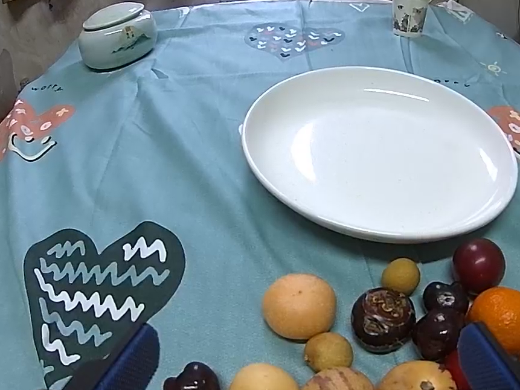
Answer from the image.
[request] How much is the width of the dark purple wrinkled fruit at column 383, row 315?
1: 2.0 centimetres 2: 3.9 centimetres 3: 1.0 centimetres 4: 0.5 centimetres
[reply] 2: 3.9 centimetres
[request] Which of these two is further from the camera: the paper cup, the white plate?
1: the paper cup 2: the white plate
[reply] 1: the paper cup
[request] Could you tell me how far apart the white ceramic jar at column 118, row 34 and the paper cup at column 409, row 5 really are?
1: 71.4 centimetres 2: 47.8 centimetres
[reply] 2: 47.8 centimetres
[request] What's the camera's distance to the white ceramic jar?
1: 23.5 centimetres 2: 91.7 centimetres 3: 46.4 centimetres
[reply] 3: 46.4 centimetres
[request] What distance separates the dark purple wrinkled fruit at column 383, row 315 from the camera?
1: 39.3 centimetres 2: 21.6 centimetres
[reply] 2: 21.6 centimetres
